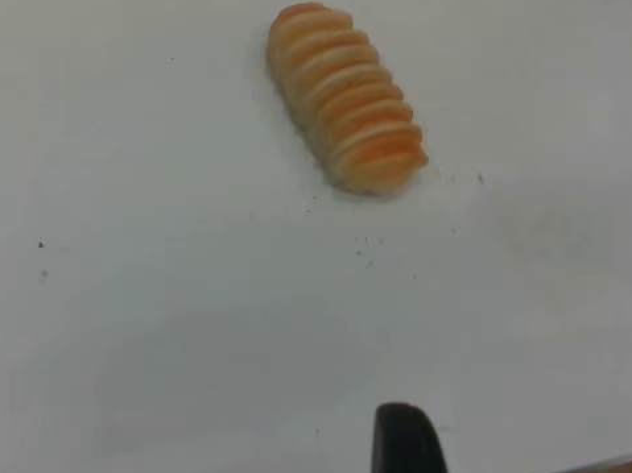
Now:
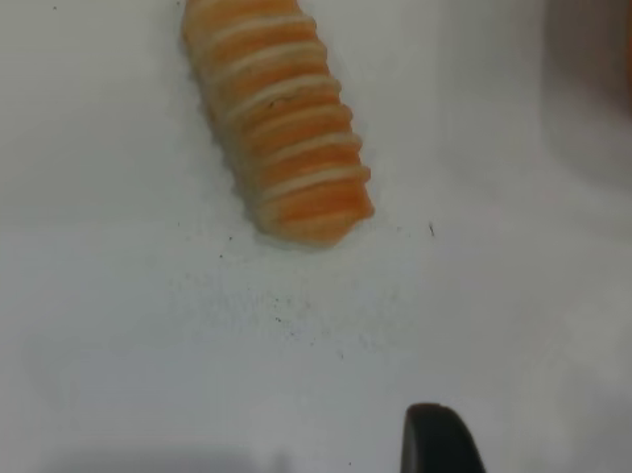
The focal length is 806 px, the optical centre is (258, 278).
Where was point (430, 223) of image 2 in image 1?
[479, 174]
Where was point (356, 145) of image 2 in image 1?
[408, 111]
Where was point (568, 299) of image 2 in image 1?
[607, 222]
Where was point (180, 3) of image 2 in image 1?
[263, 44]
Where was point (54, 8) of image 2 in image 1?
[171, 57]
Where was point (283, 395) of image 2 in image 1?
[367, 308]
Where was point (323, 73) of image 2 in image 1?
[376, 64]
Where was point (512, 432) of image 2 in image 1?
[572, 326]
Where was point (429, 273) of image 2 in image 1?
[482, 211]
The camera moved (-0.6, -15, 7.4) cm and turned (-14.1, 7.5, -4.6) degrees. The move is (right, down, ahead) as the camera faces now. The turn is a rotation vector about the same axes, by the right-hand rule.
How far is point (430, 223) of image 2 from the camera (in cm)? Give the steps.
Match in image 1: (479, 174)
Lens distortion: small
Without the rotation = (479, 174) rotated by (14.1, -7.5, 4.6) degrees = (394, -18)
Parallax in y = -18 - 223 = -241 px
Pixels from centre = -18 - 278 = -296 px
Depth = (focal length · move down - pixels from centre · move ahead) / parallax = (806 · (-15) - (-296) · 7.4) / (-241) = (-12090 - (-2190.4)) / (-241) = -9899.6 / (-241) = 41.1 cm
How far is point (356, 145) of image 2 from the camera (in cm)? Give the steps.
Match in image 1: (408, 111)
Lens distortion: small
Without the rotation = (408, 111) rotated by (14.1, -7.5, 4.6) degrees = (330, -97)
Parallax in y = -97 - 145 = -242 px
Pixels from centre = -97 - 278 = -375 px
Depth = (focal length · move down - pixels from centre · move ahead) / parallax = (806 · (-15) - (-375) · 7.4) / (-242) = (-12090 - (-2775)) / (-242) = -9315 / (-242) = 38.5 cm
